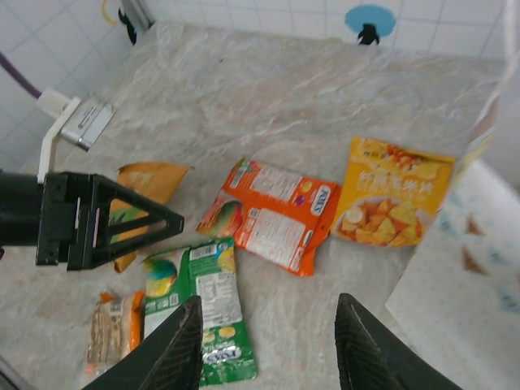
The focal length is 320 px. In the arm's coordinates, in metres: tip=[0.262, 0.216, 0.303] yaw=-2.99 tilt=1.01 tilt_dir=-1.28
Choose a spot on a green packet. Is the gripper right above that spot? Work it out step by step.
Green packet: pixel (197, 270)
Going straight down, the gripper lands at: (329, 364)
Gap right in the image ≈ -0.146 m
Gap up in the image ≈ 0.104 m
Image right, in the arm's axes = (cos(yaw), sin(yaw)) = (cos(-2.99), sin(-2.99)) = (-0.989, -0.151)
Image up, in the arm's axes = (-sin(yaw), cos(yaw)) = (0.151, -0.989)
Move = gap right · image right + gap up · image up = -0.146 · (-0.989, -0.151) + 0.104 · (0.151, -0.989) = (0.160, -0.081) m
New position = tip + move = (0.262, 0.216) + (0.160, -0.081) = (0.422, 0.135) m
Distance to move = √(0.160² + (-0.081)²) = 0.179 m
Lined up (within 0.02 m)? 0.179 ≥ 0.02, so no
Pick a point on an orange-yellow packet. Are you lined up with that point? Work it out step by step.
Orange-yellow packet: pixel (394, 190)
Going straight down, the gripper lands at: (329, 364)
Gap right in the image ≈ 0.102 m
Gap up in the image ≈ 0.193 m
Image right, in the arm's axes = (cos(yaw), sin(yaw)) = (cos(-2.99), sin(-2.99)) = (-0.989, -0.151)
Image up, in the arm's axes = (-sin(yaw), cos(yaw)) = (0.151, -0.989)
Move = gap right · image right + gap up · image up = 0.102 · (-0.989, -0.151) + 0.193 · (0.151, -0.989) = (-0.072, -0.206) m
New position = tip + move = (0.262, 0.216) + (-0.072, -0.206) = (0.190, 0.010) m
Distance to move = √((-0.072)² + (-0.206)²) = 0.218 m
Lined up (within 0.02 m)? 0.218 ≥ 0.02, so no
